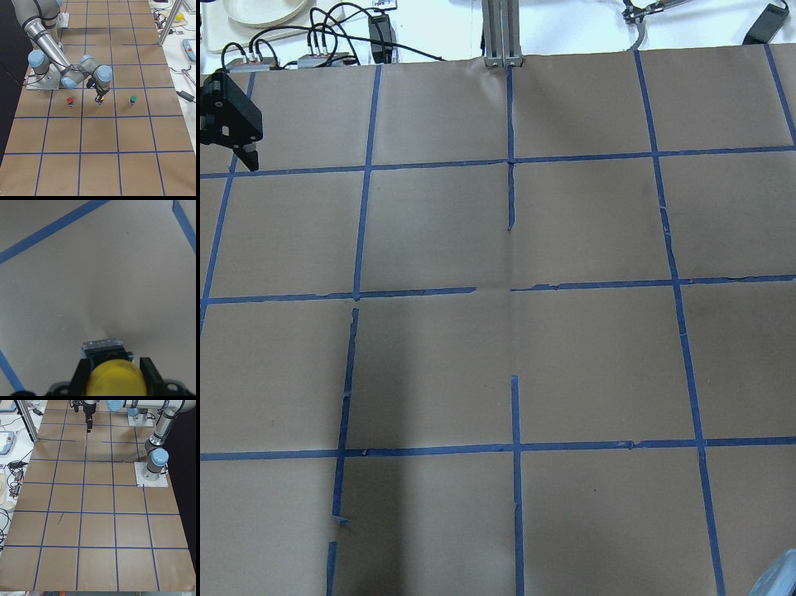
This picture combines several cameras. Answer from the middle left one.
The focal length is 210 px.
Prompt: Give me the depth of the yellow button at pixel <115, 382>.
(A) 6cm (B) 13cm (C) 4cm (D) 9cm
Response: (B) 13cm

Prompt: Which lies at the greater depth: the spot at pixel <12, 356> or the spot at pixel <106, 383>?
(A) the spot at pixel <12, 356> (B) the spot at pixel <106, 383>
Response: (A) the spot at pixel <12, 356>

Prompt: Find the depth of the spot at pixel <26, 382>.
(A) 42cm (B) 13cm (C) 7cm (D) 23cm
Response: (D) 23cm

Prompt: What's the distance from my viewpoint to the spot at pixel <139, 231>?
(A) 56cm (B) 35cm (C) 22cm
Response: (C) 22cm

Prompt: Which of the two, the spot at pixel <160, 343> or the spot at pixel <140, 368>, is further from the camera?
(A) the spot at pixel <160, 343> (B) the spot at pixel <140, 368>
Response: (A) the spot at pixel <160, 343>

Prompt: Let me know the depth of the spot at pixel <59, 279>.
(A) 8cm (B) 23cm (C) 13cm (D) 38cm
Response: (B) 23cm

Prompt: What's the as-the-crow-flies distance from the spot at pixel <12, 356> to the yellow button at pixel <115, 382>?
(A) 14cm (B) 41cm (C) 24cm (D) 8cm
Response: (A) 14cm

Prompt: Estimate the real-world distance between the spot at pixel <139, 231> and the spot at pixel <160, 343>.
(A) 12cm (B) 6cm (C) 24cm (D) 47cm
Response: (A) 12cm

